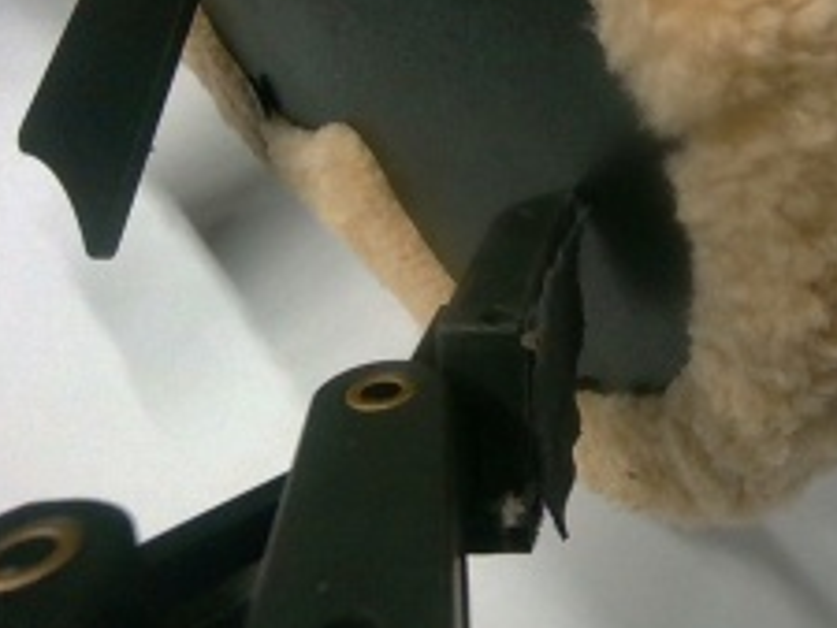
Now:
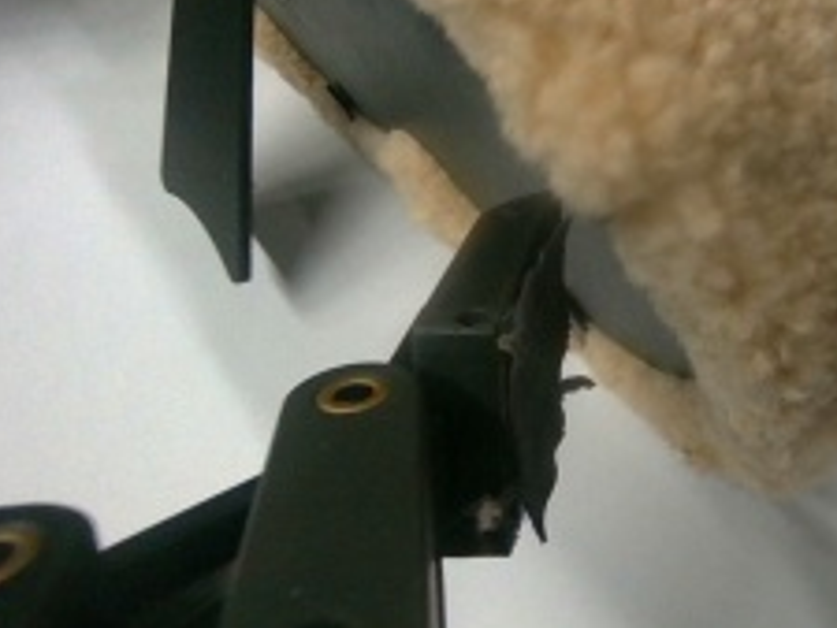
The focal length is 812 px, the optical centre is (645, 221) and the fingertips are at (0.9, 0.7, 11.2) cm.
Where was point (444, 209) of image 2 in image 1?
[371, 212]
